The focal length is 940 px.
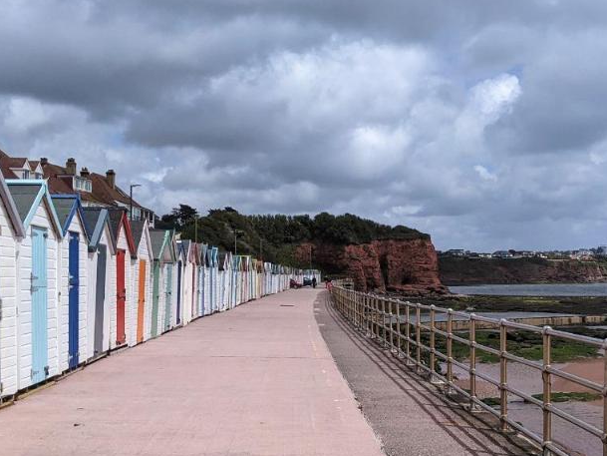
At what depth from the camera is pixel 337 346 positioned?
21.5 meters

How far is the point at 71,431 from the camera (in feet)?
31.2

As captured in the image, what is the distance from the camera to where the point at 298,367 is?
16051 millimetres

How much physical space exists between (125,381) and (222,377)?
1.45 meters

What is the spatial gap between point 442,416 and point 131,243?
431 inches

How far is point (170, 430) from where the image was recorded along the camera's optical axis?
9520mm

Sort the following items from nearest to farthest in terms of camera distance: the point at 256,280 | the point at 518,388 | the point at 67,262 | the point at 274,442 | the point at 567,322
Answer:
the point at 274,442
the point at 67,262
the point at 518,388
the point at 567,322
the point at 256,280

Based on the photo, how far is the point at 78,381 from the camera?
13.9 m

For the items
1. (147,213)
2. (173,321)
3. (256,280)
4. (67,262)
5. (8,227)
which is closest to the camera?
(8,227)

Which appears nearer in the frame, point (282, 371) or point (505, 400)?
point (505, 400)

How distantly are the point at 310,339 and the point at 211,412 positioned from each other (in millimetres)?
12479

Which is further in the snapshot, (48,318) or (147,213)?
(147,213)

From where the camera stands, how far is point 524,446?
8741mm

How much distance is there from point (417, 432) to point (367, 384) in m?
4.42

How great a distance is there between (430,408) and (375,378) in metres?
3.46

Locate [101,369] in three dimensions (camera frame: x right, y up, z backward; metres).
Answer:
(-3.29, -2.33, -15.60)

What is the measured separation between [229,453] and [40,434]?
2.18 meters

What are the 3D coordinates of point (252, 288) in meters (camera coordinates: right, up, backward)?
(-3.04, -3.72, -57.13)

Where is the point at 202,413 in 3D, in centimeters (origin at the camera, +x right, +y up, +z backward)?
(-114, -211, -1067)

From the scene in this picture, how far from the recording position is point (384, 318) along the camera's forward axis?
22.8 metres

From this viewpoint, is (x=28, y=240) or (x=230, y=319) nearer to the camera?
(x=28, y=240)

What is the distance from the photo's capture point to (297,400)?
465 inches

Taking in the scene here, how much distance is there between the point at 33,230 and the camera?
12595 mm
